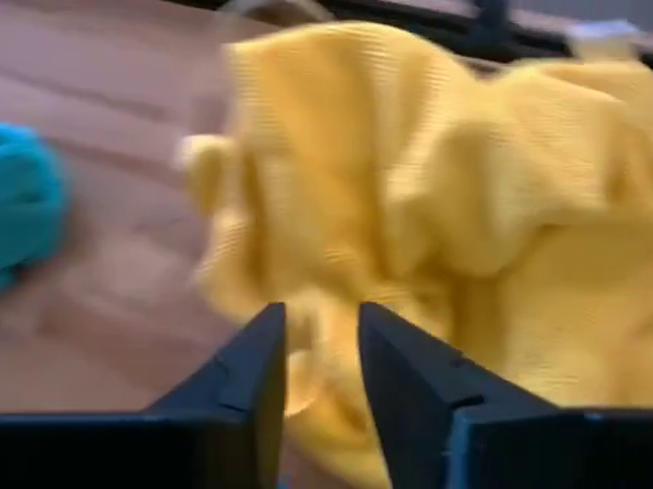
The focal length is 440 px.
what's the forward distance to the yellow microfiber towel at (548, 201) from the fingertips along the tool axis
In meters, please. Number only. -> 0.045
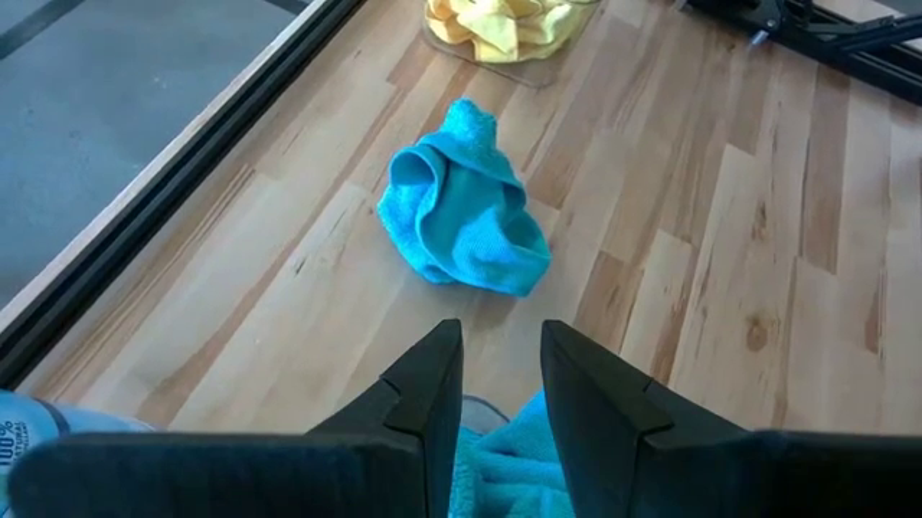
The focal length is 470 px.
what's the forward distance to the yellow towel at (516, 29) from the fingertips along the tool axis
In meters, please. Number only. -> 0.386
